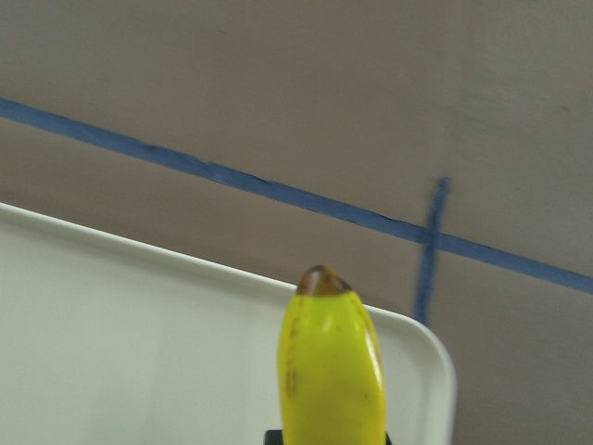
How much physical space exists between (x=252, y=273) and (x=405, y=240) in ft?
0.31

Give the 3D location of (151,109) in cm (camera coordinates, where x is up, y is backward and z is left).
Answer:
(6.2, -23.3, 7.9)

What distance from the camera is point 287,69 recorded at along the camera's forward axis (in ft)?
0.83

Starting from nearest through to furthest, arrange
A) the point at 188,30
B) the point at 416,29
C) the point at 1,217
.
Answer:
the point at 1,217 → the point at 188,30 → the point at 416,29

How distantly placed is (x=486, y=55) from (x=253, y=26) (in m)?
0.16

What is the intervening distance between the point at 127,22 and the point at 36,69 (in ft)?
0.17

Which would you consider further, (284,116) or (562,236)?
(562,236)

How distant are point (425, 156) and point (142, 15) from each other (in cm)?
18.3

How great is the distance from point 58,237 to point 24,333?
0.156 ft

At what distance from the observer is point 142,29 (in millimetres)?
238

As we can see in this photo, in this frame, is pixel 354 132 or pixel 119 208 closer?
pixel 119 208

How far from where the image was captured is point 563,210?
0.933 ft

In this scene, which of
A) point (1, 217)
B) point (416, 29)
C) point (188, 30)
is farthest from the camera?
point (416, 29)

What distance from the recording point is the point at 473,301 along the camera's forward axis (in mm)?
261

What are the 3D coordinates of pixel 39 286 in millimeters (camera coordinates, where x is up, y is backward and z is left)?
(-29, -208, 124)

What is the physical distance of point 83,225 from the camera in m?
0.22

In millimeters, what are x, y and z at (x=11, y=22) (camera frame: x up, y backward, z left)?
(105, -223, 149)

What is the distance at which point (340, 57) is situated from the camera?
0.861 feet

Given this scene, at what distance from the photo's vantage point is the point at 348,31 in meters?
0.27

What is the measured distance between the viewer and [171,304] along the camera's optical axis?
22.0cm

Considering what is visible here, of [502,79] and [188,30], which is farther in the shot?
[502,79]

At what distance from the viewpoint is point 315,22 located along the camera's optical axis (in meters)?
0.26
